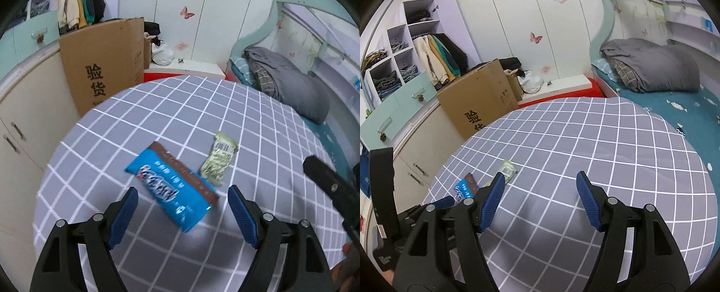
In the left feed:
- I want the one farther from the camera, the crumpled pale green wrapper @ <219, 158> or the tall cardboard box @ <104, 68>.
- The tall cardboard box is farther.
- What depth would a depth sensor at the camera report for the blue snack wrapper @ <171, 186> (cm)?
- Around 12.2 cm.
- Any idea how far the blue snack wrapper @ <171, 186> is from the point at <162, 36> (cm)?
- approx 138.3 cm
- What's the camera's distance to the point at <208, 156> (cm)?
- It's 16.6 cm away.
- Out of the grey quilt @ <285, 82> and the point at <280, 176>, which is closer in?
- The point at <280, 176> sits closer.
